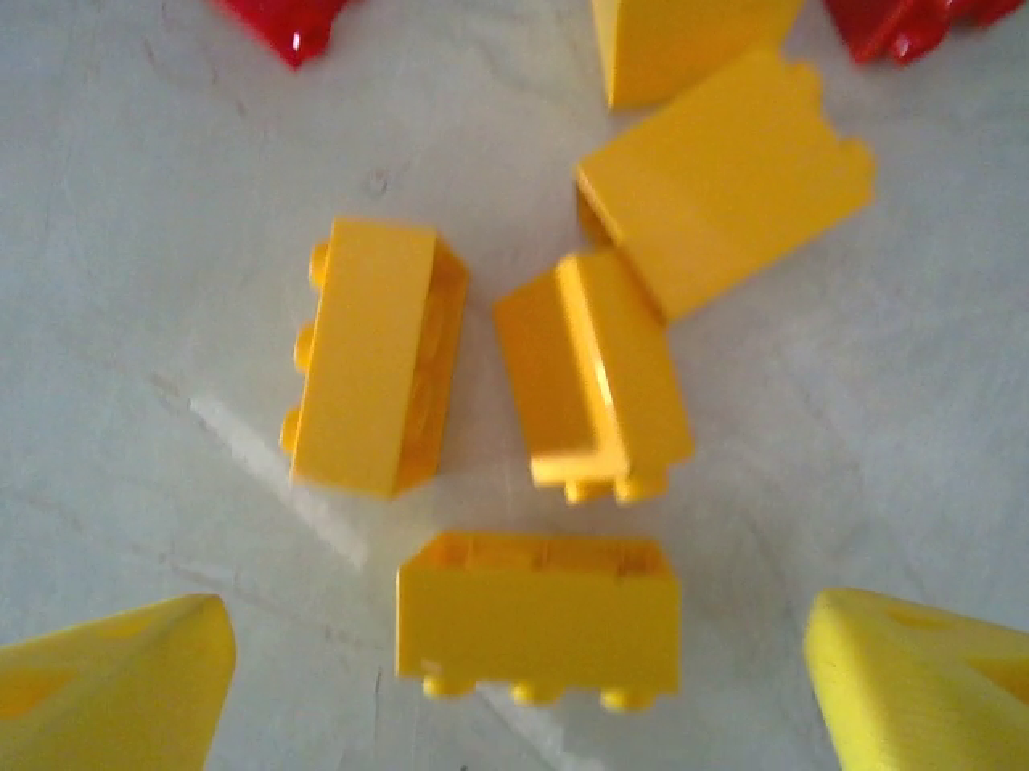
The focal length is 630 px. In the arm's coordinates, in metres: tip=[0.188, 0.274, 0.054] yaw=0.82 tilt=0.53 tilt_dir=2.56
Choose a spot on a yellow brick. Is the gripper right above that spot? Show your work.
Yellow brick: at (537, 614)
Where the gripper would land: (525, 599)
Error right in the image ≈ 0.001 m
Error up in the image ≈ -0.003 m
Image right, in the arm's axes = (cos(yaw), sin(yaw)) = (cos(0.82), sin(0.82)) = (0.682, 0.731)
Image up, in the arm's axes = (-sin(yaw), cos(yaw)) = (-0.731, 0.682)
Move = error right * image right + error up * image up = 0.001 * (0.682, 0.731) + (-0.003) * (-0.731, 0.682) = (0.003, -0.001) m
Target = tip + move = (0.188, 0.274) + (0.003, -0.001) = (0.191, 0.273) m
Distance to move = sqrt(0.003^2 + (-0.001)^2) = 0.003 m
Lined up (within 0.02 m)? 0.003 < 0.02, so yes
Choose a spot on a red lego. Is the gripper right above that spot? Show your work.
Red lego: at (902, 31)
Where the gripper would land: (525, 599)
Error right in the image ≈ 0.072 m
Error up in the image ≈ 0.104 m
Image right, in the arm's axes = (cos(yaw), sin(yaw)) = (cos(0.82), sin(0.82)) = (0.682, 0.731)
Image up, in the arm's axes = (-sin(yaw), cos(yaw)) = (-0.731, 0.682)
Move = error right * image right + error up * image up = 0.072 * (0.682, 0.731) + 0.104 * (-0.731, 0.682) = (-0.027, 0.124) m
Target = tip + move = (0.188, 0.274) + (-0.027, 0.124) = (0.161, 0.398) m
Distance to move = sqrt((-0.027)^2 + 0.124^2) = 0.127 m
Lined up (within 0.02 m)? 0.127 >= 0.02, so no
